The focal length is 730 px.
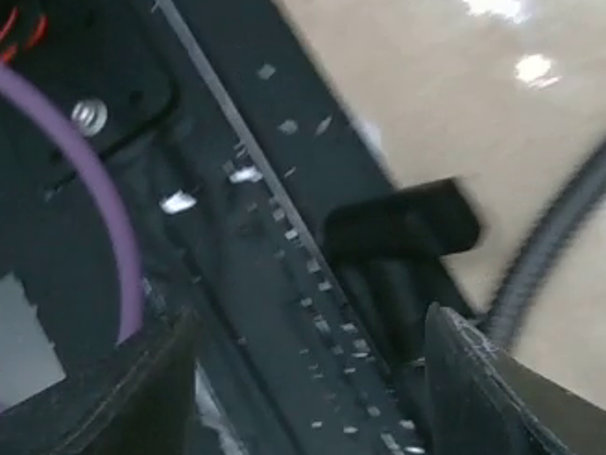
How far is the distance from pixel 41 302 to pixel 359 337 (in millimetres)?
129

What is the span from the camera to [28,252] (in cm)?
29.6

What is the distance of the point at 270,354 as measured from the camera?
0.27 m

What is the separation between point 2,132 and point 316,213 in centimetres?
13.7

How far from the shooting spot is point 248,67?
29.0 centimetres

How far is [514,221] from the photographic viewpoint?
257mm

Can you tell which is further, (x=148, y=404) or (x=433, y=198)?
(x=433, y=198)

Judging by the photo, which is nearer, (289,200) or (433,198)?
(433,198)

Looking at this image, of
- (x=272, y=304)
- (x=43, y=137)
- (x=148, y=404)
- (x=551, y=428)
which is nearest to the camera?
(x=551, y=428)

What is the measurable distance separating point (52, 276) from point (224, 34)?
4.70 inches

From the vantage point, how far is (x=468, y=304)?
0.26 metres

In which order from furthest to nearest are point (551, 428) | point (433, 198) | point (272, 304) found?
1. point (272, 304)
2. point (433, 198)
3. point (551, 428)

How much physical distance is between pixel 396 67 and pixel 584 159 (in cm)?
7.6

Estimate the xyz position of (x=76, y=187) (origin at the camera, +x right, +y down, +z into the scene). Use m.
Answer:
(-0.091, -0.016, 0.292)

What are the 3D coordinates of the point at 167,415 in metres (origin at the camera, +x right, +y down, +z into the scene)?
(-0.022, 0.031, 0.119)

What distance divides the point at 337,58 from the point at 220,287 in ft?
0.32

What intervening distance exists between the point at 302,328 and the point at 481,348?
159 millimetres

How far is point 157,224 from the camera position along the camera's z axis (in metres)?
0.29

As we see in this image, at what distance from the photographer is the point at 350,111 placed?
0.904 ft

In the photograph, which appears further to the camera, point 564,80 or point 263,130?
point 263,130

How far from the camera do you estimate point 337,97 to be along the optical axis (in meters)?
0.28

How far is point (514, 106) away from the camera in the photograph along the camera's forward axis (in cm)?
26.1

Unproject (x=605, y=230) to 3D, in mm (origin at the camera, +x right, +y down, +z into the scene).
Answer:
(105, 1, 250)
